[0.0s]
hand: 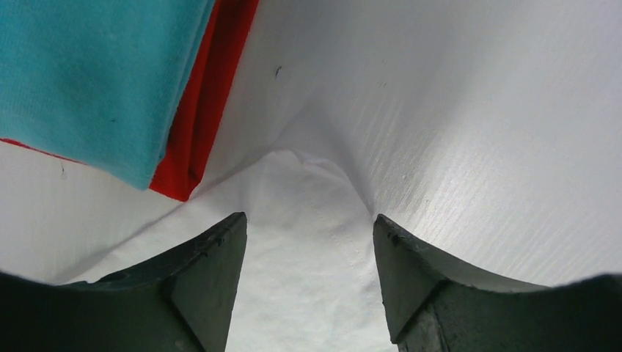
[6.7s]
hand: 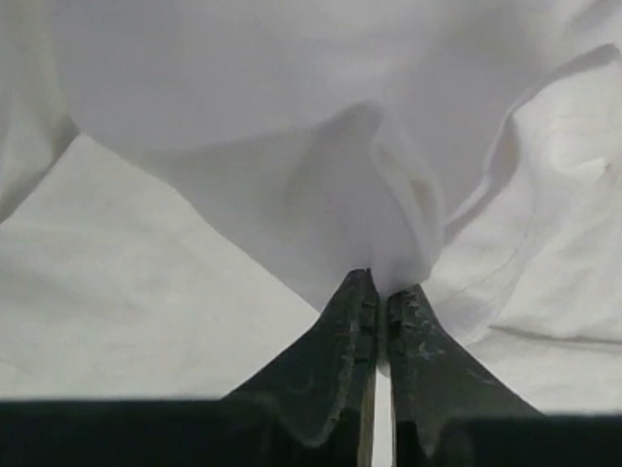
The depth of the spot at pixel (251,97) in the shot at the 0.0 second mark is 13.3 centimeters.
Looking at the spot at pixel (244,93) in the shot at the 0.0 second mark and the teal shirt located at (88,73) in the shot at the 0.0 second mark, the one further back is the spot at pixel (244,93) in the shot at the 0.0 second mark.
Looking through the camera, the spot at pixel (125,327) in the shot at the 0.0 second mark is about 5.6 centimeters away.
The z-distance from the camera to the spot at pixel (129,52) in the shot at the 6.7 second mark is 22.1 centimeters.
